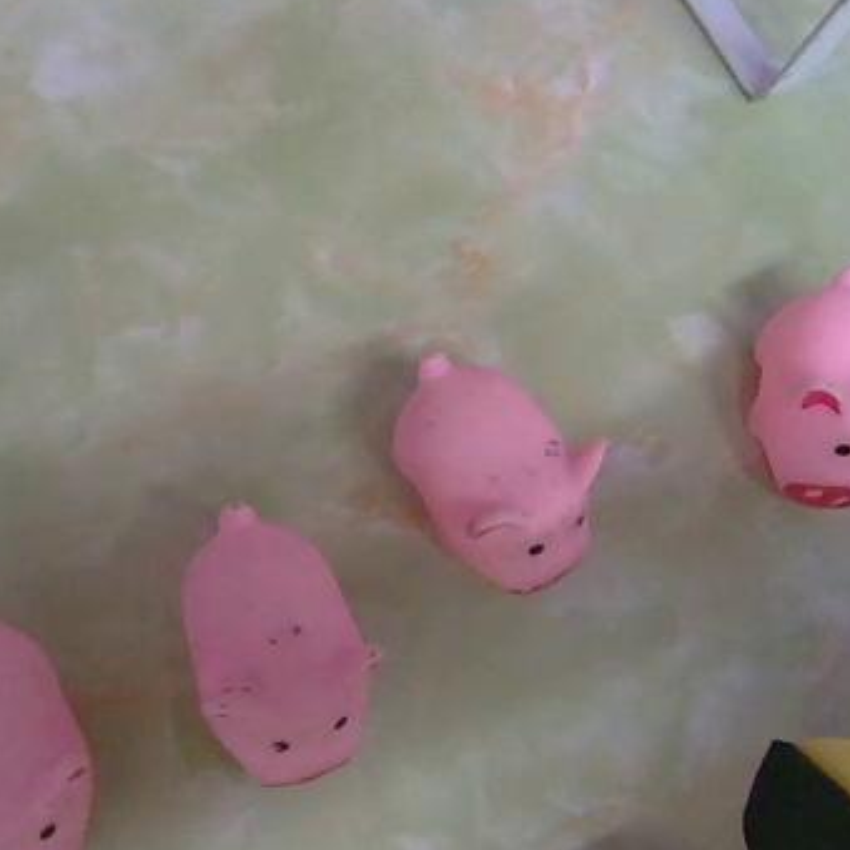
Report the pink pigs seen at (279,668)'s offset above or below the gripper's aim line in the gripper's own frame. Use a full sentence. In gripper coordinates, the vertical correction needed to align with the pink pigs seen at (279,668) is 4.8 centimeters down.
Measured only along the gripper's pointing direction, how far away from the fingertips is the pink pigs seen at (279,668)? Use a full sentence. The approach depth from the fingertips to the pink pigs seen at (279,668) is about 5.8 centimeters.
